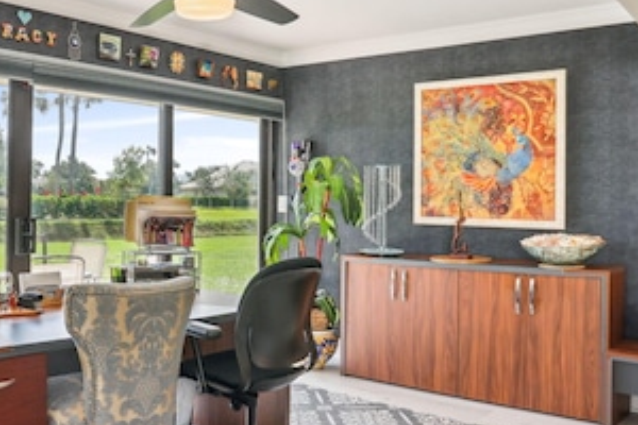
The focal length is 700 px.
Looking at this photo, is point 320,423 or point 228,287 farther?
point 228,287

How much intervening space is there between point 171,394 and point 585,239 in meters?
2.95

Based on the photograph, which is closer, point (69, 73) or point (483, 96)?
point (69, 73)

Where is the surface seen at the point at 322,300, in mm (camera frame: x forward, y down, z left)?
(5532, 681, -1)

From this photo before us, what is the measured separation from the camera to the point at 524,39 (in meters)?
5.08

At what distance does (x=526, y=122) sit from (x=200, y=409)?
116 inches

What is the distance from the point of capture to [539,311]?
4530mm

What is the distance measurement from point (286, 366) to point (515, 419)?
1994 millimetres

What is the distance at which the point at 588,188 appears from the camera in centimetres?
491

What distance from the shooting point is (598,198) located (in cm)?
487

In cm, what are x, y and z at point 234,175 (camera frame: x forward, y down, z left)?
(592, -32, 73)

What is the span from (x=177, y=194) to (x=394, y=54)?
200 cm

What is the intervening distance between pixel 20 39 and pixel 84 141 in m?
0.82

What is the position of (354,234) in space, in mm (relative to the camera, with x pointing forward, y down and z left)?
(5797, 177, -256)

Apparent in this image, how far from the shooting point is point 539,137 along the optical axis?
5.01 m

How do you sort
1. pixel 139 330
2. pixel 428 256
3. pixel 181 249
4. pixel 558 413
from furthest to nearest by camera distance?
pixel 428 256, pixel 558 413, pixel 181 249, pixel 139 330

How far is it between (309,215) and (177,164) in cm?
110

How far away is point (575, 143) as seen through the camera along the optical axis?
4.93 m

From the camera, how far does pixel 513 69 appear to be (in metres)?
5.12

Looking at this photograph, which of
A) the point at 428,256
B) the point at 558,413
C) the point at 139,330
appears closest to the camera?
the point at 139,330

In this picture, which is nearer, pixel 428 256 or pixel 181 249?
pixel 181 249

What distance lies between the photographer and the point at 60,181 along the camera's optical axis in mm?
4320

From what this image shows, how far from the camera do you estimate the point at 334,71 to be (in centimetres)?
586
